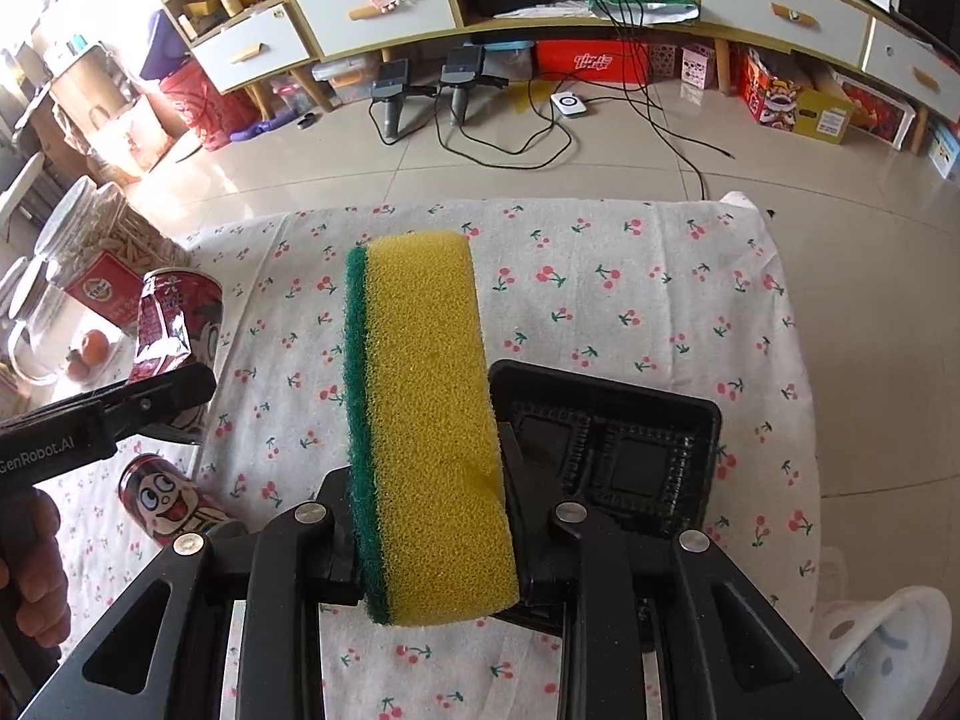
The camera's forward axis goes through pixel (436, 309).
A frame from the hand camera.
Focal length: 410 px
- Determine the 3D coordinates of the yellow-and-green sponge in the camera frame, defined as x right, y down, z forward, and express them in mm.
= -2, 17, 80
